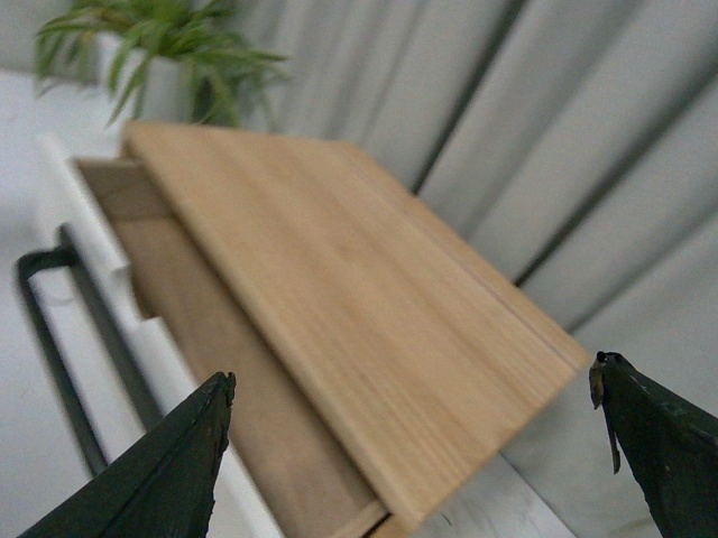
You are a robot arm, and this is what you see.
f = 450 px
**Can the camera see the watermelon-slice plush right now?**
No.

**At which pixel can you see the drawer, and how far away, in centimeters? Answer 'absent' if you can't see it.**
(79,214), 26.9 cm

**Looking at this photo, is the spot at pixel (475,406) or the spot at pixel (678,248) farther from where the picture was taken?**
The spot at pixel (678,248).

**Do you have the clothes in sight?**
No.

